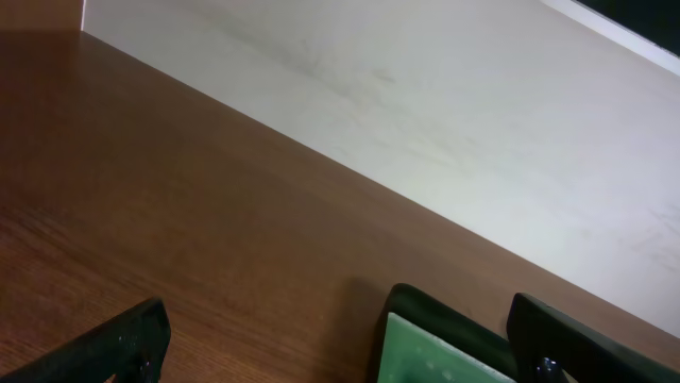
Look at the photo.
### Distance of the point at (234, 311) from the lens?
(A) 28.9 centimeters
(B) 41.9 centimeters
A

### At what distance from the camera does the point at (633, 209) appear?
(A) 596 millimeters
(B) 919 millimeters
A

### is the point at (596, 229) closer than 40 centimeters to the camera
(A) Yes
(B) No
B

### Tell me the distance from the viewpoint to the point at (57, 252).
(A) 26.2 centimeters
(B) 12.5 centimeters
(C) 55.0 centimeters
A

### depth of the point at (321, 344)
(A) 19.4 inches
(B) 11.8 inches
B

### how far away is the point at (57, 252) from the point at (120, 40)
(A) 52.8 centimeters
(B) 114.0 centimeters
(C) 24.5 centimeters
A

